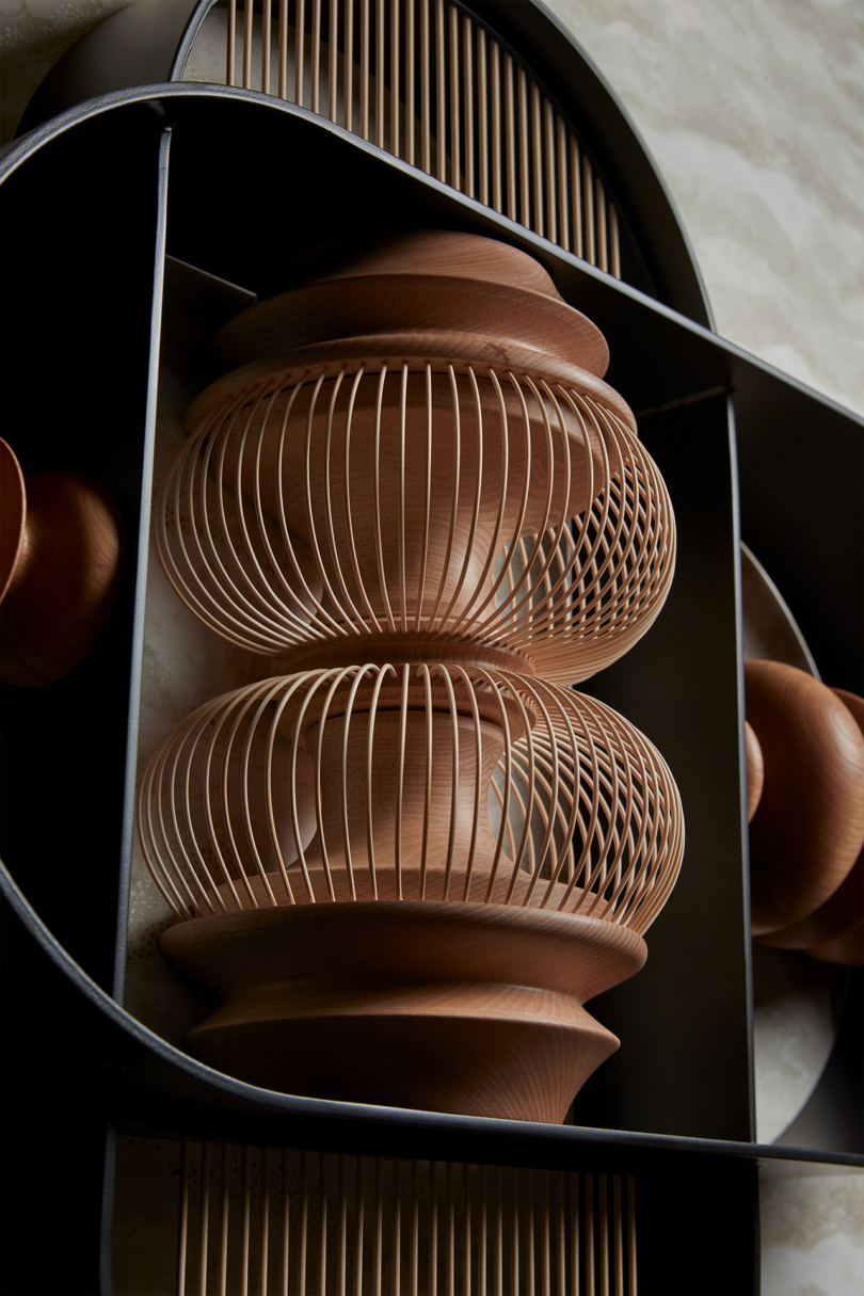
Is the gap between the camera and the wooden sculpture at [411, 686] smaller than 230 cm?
yep

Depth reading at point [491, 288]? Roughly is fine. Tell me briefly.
It's about 103 cm away.

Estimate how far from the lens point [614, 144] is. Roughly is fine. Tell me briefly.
Roughly 130 cm.

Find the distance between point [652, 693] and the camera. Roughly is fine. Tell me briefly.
Roughly 125 cm from the viewpoint.

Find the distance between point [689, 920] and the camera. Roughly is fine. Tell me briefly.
Depth: 118 cm.

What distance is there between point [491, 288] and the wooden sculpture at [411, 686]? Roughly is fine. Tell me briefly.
I get 22 cm.

